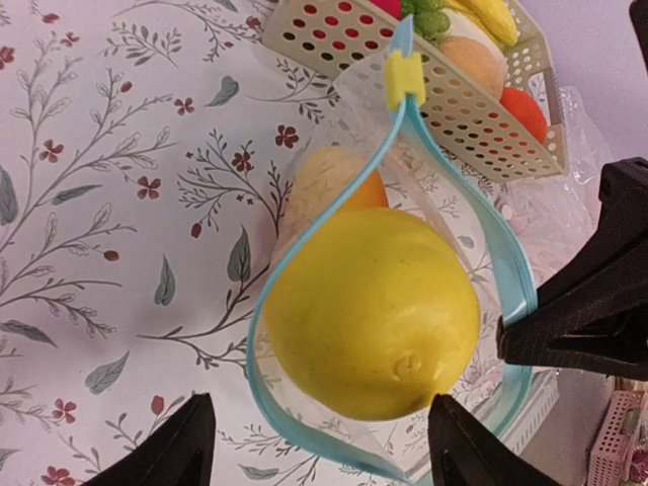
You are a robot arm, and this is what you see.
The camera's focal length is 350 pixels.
Q1. which one is more distant the yellow fruit near (372, 311) or the basket near (325, 34)
A1. The basket.

Q2. gripper aperture needed for the yellow fruit near (372, 311)?
A2. 6.8 cm.

